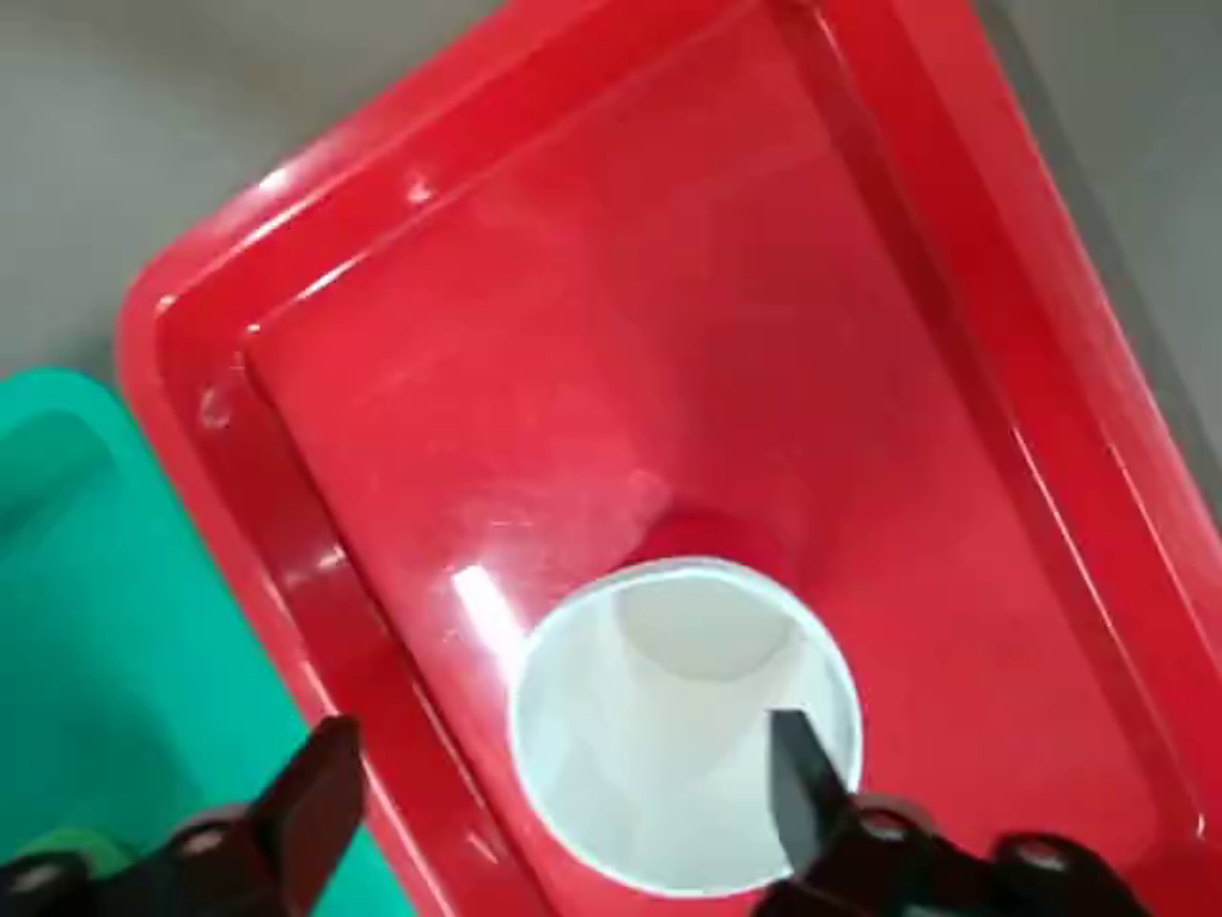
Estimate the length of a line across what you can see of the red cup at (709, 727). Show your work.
Actual size ≈ 7.4 cm
Edges: (508, 727), (862, 727)
Size in the image = 862 - 508 = 354 px
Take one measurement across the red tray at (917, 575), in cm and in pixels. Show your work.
Actual size ≈ 29.0 cm
Edges: (163, 458), (1180, 458)
Size in the image = 1180 - 163 = 1017 px
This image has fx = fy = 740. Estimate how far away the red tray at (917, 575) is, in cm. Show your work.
Depth = focal length · actual size / size in the image = 740 · 29.0 / 1017 = 21.1 cm
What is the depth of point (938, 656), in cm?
23.0
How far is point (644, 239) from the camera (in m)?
0.226
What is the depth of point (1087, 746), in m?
0.226
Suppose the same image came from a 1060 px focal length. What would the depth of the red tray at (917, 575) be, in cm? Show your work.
Depth = focal length · actual size / size in the image = 1060 · 29.0 / 1017 = 30.2 cm
